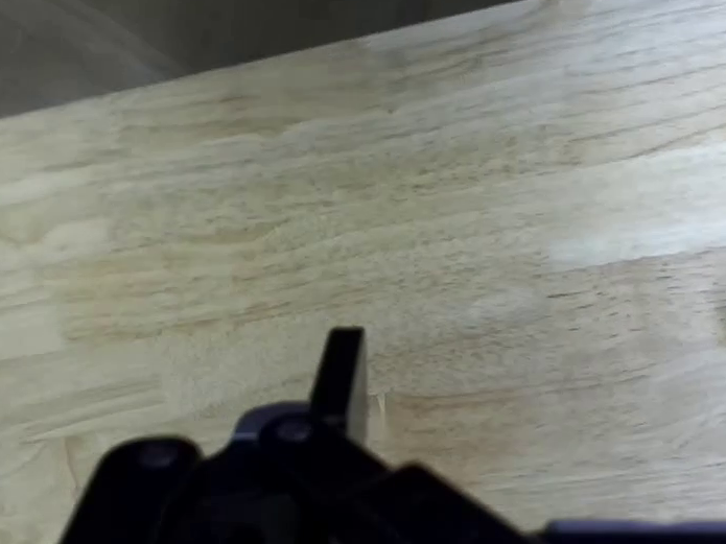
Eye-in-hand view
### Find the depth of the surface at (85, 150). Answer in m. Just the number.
0.444

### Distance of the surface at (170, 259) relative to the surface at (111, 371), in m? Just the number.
0.076

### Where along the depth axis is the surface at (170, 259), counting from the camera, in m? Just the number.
0.439

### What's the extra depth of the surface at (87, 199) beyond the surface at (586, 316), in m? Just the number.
0.063

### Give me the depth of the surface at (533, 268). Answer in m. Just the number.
0.388

